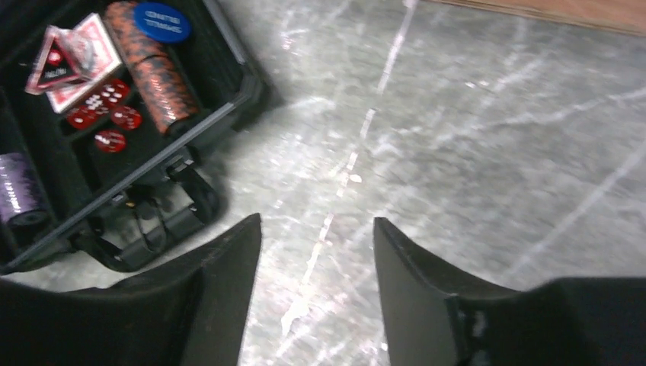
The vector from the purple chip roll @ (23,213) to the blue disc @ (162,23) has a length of 229 mm.
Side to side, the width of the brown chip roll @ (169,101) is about 38 mm.
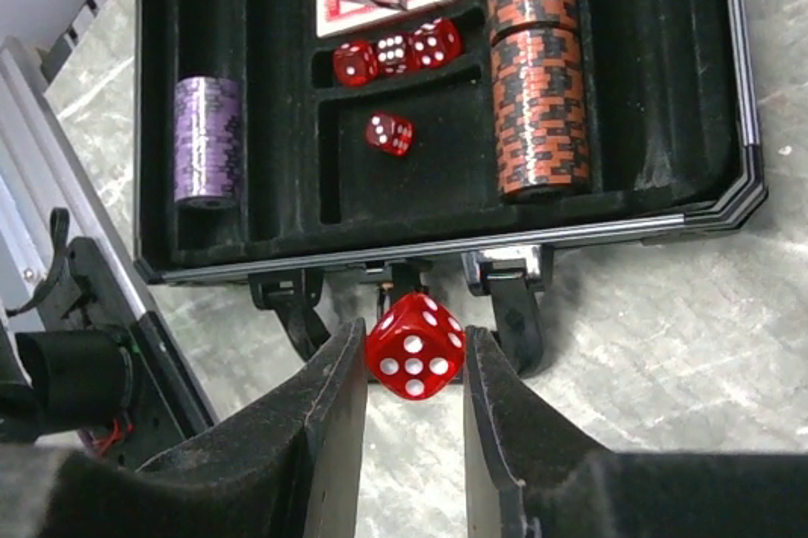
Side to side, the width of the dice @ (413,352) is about 21 mm.
